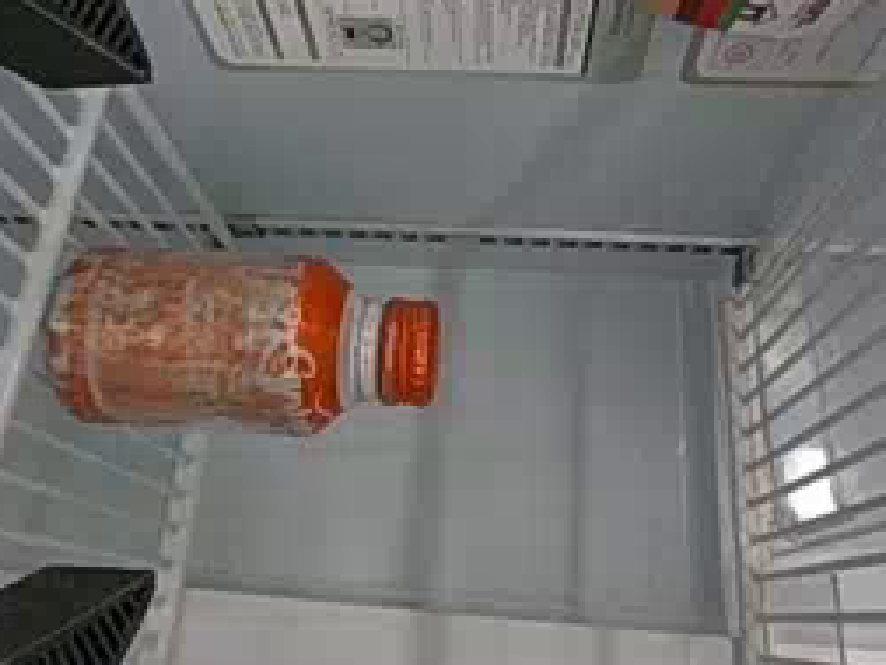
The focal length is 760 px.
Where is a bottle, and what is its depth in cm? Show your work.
Location: (194, 337)
Edge pixels: (46, 332), (434, 353)
Apparent size = √((434 − 46)² + (353 − 332)²) = 389 px
Real size ≈ 12.9 cm
Depth = focal length × real size / apparent size = 760 × 12.9 / 389 = 25.2 cm
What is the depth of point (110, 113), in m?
0.303
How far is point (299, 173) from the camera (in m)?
0.371
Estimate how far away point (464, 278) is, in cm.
44.0
